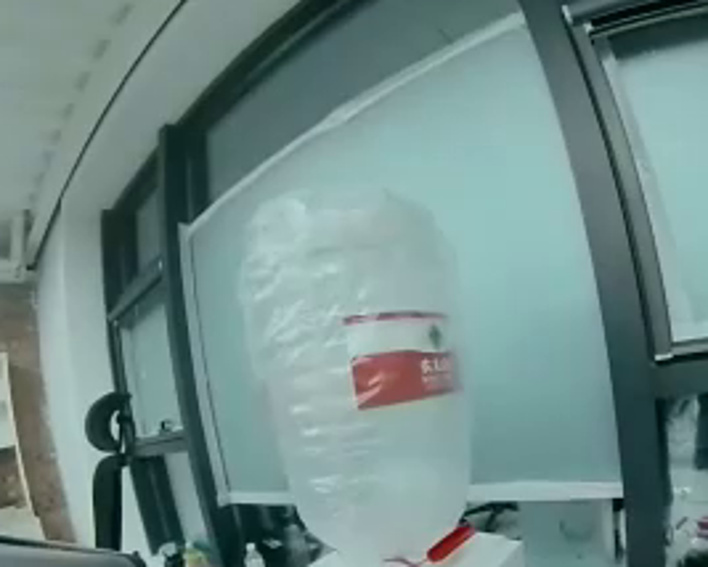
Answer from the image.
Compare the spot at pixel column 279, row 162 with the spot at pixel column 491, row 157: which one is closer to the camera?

the spot at pixel column 491, row 157

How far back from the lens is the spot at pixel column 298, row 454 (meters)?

0.43 m

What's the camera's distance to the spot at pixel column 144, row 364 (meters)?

2.18 m

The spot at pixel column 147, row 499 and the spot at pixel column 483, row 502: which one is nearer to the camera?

the spot at pixel column 483, row 502

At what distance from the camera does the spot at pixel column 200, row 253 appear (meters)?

1.86 m

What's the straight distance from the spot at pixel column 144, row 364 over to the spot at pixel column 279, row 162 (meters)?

1.40 m

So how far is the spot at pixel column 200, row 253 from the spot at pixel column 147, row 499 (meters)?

1.51 m

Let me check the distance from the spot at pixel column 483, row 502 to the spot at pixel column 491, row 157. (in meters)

0.87 m

